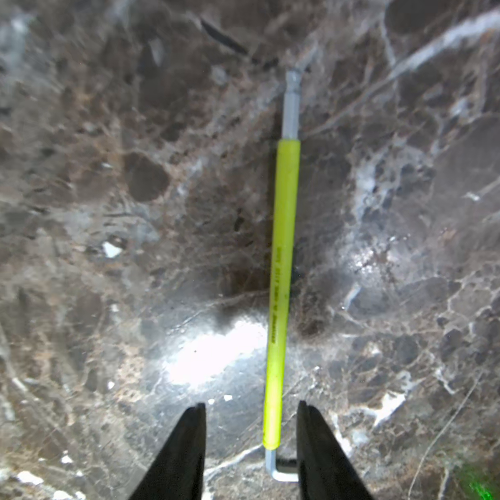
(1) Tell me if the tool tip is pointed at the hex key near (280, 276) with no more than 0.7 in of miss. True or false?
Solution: False.
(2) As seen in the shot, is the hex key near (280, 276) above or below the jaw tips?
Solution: Above.
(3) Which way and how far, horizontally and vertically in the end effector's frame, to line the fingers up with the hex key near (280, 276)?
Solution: 1.1 cm to the right, 3.5 cm up.
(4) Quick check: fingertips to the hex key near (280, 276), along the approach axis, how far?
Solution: Approx. 2.6 cm.
